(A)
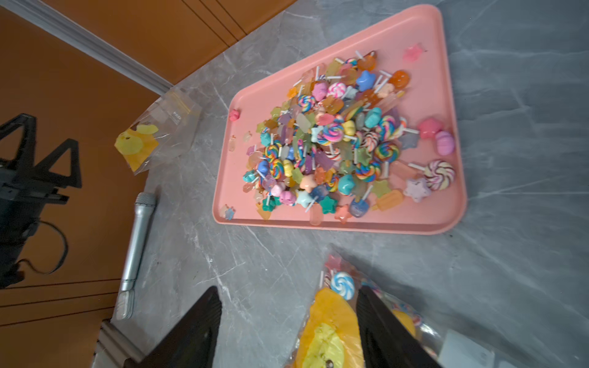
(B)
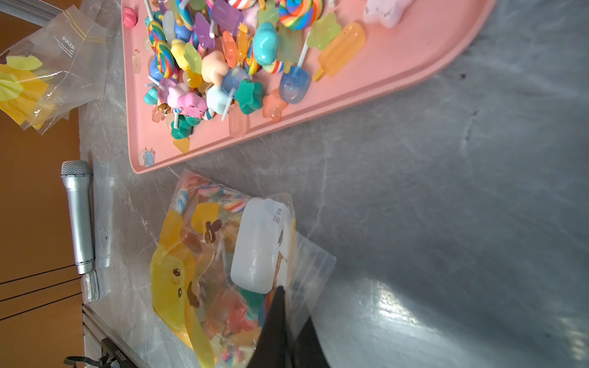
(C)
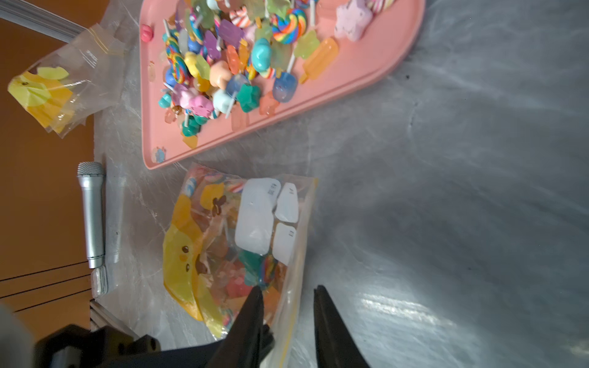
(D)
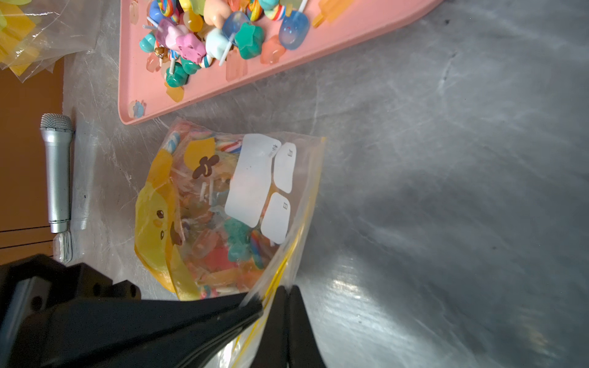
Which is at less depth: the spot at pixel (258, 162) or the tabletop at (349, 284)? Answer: The tabletop at (349, 284).
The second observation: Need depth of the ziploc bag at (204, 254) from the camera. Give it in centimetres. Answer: 15.6 cm.
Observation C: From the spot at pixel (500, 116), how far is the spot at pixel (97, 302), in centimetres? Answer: 81.6 cm.
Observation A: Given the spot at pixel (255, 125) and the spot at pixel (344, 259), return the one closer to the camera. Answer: The spot at pixel (344, 259).
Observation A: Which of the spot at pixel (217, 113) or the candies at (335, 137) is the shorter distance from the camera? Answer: The candies at (335, 137).
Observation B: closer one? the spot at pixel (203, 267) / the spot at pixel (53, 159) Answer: The spot at pixel (203, 267).
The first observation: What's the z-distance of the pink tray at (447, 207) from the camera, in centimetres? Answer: 20.3 cm.
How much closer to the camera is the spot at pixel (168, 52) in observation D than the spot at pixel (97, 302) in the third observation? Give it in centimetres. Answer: 32.6 cm.
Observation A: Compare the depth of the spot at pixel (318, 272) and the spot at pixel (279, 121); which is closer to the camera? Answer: The spot at pixel (318, 272).
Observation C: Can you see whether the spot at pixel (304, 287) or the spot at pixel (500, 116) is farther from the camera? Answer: The spot at pixel (304, 287).
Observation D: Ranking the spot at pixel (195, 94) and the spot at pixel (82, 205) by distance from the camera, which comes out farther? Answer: The spot at pixel (82, 205).
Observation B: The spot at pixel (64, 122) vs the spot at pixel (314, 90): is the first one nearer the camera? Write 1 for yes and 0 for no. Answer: 0
